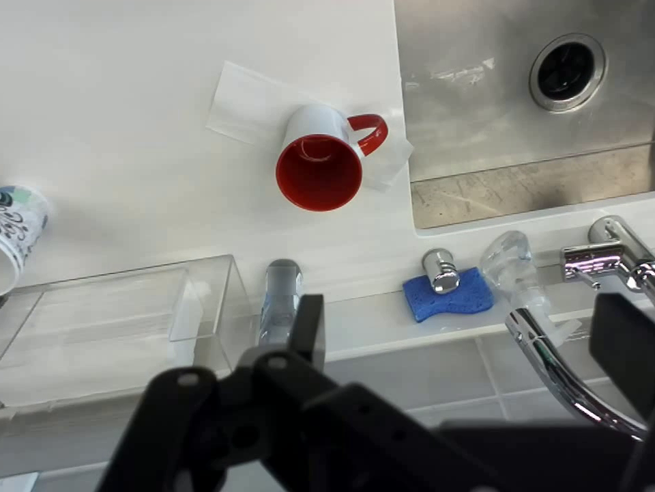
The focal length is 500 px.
Q: Guess how far the white paper sheet at (x=243, y=102) is from the lens.
[A] 367 millimetres
[B] 577 millimetres
[C] 148 millimetres
[D] 233 millimetres
A: [B]
Q: Quick one: the point at (x=302, y=25) or the grey steel sink at (x=494, y=130), which is farther out from the camera?
[A] the point at (x=302, y=25)
[B] the grey steel sink at (x=494, y=130)
A: [B]
Q: Estimate the true distance between the point at (x=297, y=235) and the round chrome knob at (x=440, y=269).
[A] 95 millimetres
[B] 201 millimetres
A: [B]
Q: which of the round chrome knob at (x=440, y=269) and the white table at (x=112, y=89) does the camera see from farther away
[A] the white table
[B] the round chrome knob
A: [B]
Q: Kindly provide the distance between the point at (x=388, y=361) and the white table at (x=112, y=89).
[A] 323 millimetres
[B] 469 millimetres
A: [B]
Q: How much larger is the depth of the point at (x=297, y=235) than that of the point at (x=153, y=22)?
[A] 277 millimetres
[B] 154 millimetres
A: [B]
Q: Give the depth of the point at (x=583, y=171) relative to the camera.
[A] 1623 millimetres
[B] 1136 millimetres
[C] 2319 millimetres
[D] 795 millimetres
A: [D]
